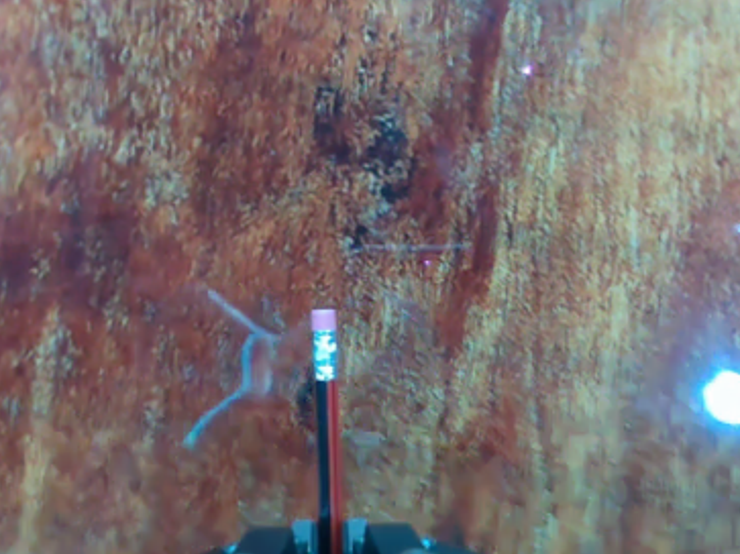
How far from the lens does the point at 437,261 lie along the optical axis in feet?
1.024

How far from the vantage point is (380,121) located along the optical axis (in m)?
0.311

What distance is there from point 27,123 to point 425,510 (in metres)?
0.189

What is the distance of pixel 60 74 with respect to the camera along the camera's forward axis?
31.1cm

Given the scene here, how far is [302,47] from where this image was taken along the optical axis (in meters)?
0.311

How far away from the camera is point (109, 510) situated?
1.021ft

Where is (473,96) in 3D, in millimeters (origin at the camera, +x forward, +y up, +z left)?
(311, 61, -35)

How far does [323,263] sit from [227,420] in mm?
63

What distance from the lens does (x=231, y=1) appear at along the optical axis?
31.1cm

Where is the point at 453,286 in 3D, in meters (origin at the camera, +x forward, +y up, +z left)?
(0.312, -0.003, -0.028)

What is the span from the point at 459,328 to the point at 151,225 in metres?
0.110

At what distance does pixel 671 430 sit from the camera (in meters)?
0.312

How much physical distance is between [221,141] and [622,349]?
6.01 inches

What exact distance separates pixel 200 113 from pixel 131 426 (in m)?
0.109

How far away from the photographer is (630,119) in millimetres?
311

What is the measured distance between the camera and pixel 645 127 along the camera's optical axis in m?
0.312

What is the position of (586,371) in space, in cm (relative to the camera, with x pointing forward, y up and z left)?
(31.2, -3.2, -7.3)
